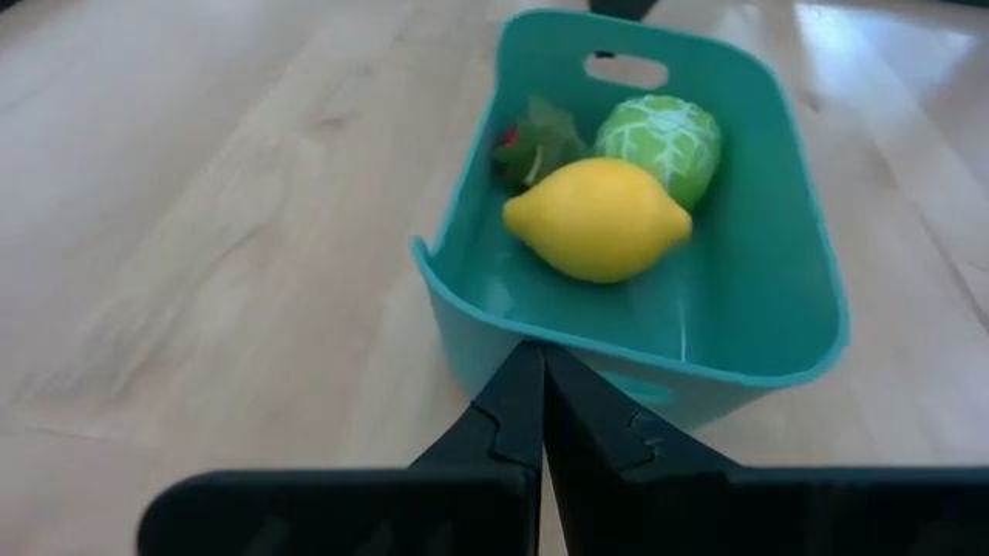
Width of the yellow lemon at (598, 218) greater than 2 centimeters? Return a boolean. true
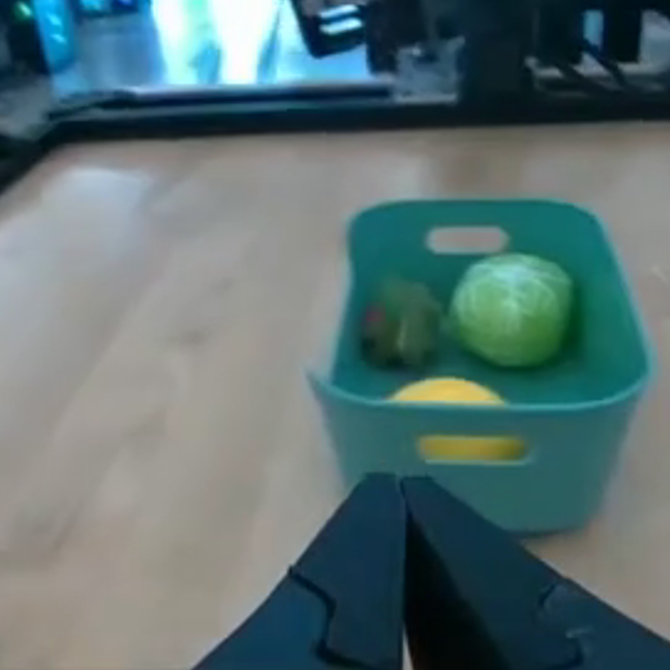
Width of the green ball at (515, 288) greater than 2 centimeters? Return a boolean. true
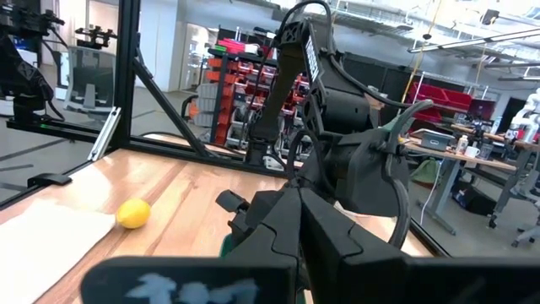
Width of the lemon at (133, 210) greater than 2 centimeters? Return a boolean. true
